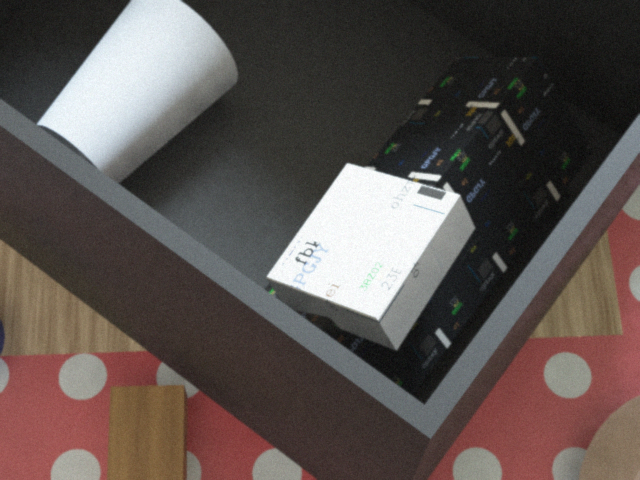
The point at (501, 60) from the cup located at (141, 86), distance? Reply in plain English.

That's roughly 20.6 cm.

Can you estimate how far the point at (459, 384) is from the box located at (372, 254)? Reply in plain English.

The distance is about 13.6 cm.

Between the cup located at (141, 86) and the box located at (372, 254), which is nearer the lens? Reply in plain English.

Closer: the box

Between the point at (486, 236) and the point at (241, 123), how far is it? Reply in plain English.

Looks like 18.6 cm.

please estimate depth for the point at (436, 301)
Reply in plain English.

62.9 cm from the camera.

